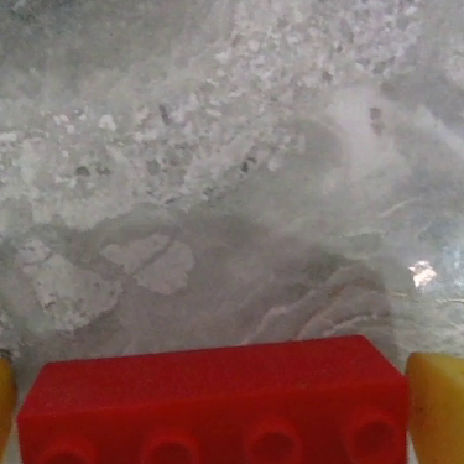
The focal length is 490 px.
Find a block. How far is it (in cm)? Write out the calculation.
Location: (292, 418)
Opposite edges: (17, 416), (407, 416)
Span in pixels = 407 - 17 = 390 px
Physical span ≈ 6.3 cm
Depth = focal length × physical span / span in pixels = 490 × 6.3 / 390 = 7.9 cm
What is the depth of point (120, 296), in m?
0.094
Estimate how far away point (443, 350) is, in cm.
9.9
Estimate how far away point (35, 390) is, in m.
0.084
